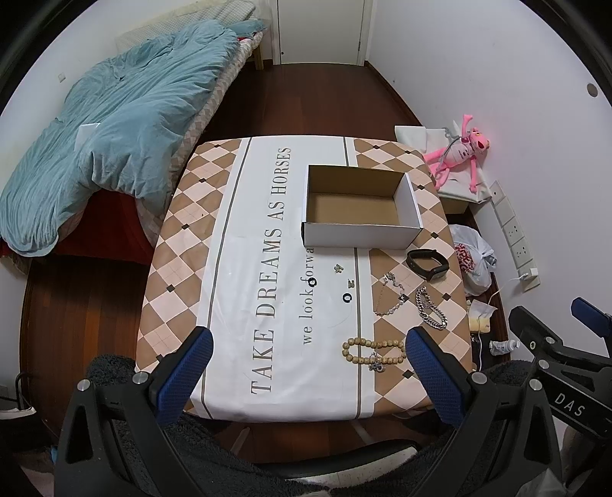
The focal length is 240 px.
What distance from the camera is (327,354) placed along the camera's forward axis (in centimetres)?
31.6

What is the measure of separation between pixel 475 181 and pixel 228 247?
96.8cm

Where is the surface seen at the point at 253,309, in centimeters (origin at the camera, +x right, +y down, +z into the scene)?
(-8.2, 7.4, 34.2)

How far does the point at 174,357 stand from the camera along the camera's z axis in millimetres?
79

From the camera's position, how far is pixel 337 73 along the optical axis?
1.674 metres

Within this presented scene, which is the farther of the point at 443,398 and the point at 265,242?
the point at 265,242

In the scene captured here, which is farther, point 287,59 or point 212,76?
point 287,59

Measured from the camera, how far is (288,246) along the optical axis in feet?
1.270

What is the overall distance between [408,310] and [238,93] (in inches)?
75.54

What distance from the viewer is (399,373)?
30.1 cm

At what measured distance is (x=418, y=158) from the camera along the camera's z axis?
1.616ft

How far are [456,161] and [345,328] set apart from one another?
0.898m

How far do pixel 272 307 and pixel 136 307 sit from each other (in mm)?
825

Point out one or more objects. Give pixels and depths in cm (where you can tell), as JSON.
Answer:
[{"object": "wooden bead bracelet", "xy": [373, 350]}, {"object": "black watch band", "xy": [428, 264]}, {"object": "empty cardboard box", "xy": [360, 229], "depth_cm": 33.4}, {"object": "thinner silver bracelet", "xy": [390, 294]}, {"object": "heavy silver chain", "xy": [430, 314]}]

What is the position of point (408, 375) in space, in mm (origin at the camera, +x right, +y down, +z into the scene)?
(152, 174, 299)

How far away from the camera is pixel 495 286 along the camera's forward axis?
73.9 cm

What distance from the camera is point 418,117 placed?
3.889ft

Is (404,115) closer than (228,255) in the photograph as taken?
No
